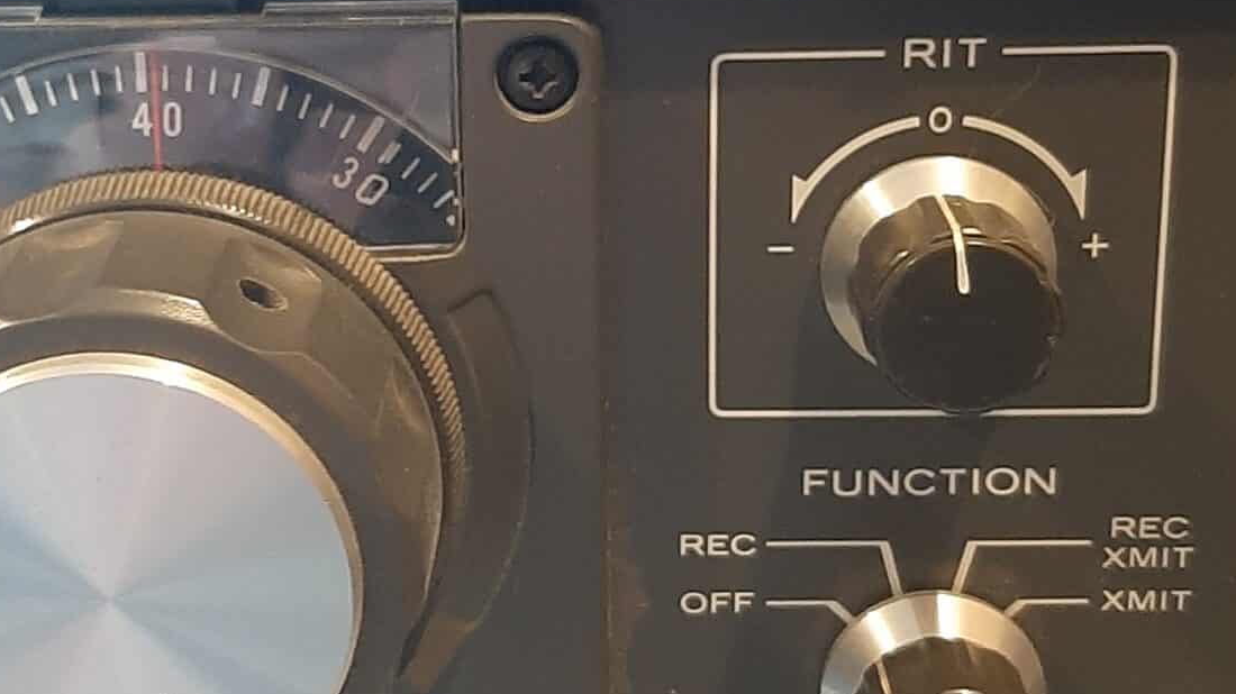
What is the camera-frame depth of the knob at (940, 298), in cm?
19.2
